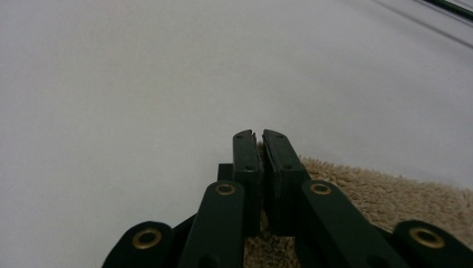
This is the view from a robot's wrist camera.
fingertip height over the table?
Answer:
Around 2.7 cm
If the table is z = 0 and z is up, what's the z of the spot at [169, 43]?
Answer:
Around 0.0 cm
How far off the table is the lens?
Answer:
Around 13.1 cm
